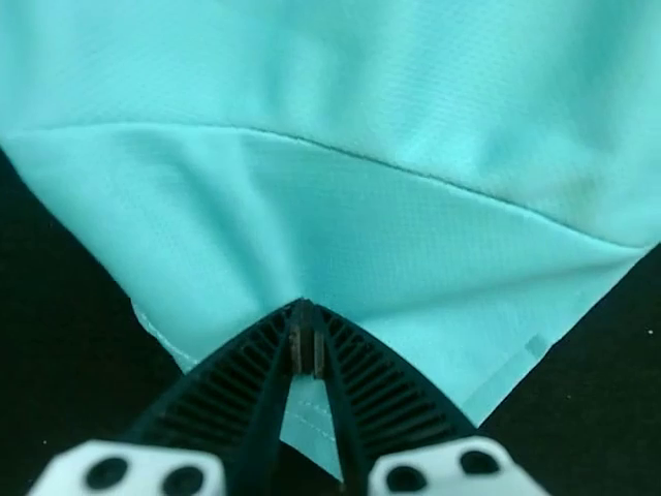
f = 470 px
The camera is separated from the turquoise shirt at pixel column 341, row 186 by 5.1 in.
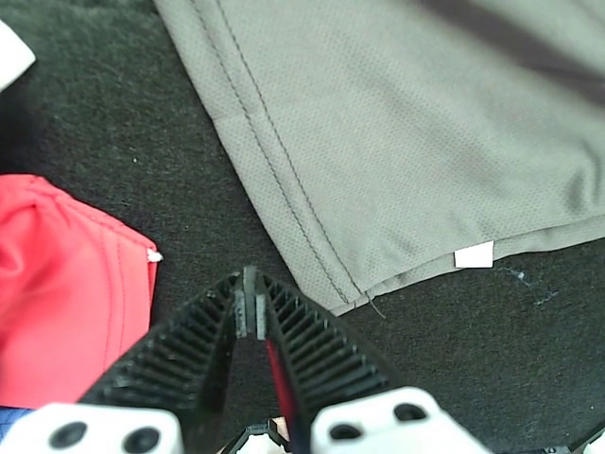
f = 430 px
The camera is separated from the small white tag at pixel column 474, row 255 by 6.8 in.
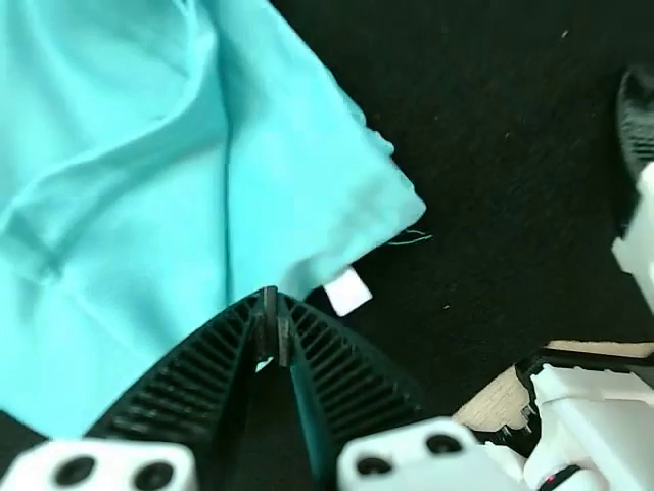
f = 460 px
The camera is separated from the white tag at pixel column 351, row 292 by 7.0 in.
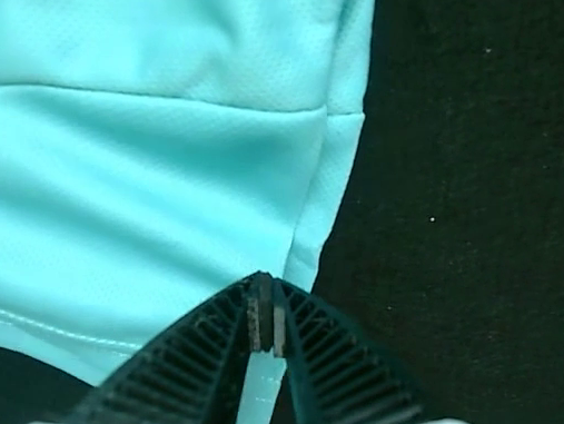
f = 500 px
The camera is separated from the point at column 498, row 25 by 5.3 in.
